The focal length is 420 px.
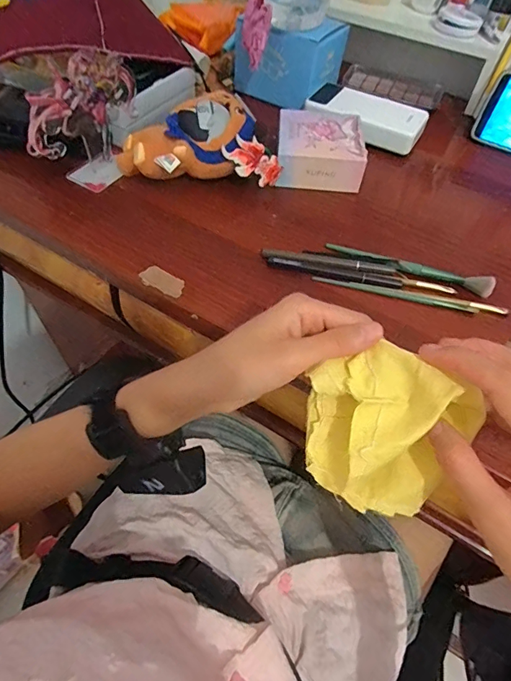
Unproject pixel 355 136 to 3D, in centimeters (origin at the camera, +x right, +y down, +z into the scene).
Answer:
(11.0, -22.6, 46.4)

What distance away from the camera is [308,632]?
0.37m

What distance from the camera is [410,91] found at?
23.64 inches

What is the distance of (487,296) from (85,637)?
16.02 inches

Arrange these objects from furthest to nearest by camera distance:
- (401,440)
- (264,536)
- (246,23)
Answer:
(246,23)
(264,536)
(401,440)

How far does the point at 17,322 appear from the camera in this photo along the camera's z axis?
78.7cm

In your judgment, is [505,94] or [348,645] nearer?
[348,645]

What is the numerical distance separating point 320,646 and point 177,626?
131 millimetres

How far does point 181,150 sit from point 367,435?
1.086 ft

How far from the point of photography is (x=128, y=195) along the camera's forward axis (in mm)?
453

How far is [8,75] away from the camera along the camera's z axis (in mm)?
506

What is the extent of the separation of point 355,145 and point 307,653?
492 millimetres

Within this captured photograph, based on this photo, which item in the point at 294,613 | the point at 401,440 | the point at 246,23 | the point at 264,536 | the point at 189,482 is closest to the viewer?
the point at 401,440

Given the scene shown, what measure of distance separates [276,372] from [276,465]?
306mm

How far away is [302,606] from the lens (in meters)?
0.39

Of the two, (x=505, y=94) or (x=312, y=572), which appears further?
(x=505, y=94)

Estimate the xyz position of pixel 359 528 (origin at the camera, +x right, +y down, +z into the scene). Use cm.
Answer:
(11.9, 21.6, 48.3)

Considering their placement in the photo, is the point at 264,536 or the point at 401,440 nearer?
the point at 401,440

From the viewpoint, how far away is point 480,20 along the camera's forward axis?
0.54 meters

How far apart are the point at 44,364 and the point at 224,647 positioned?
0.74 m

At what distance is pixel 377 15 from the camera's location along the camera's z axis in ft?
2.01

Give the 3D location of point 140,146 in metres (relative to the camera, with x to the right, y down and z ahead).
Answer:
(-0.114, -0.193, 0.418)

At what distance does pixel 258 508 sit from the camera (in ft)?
1.44
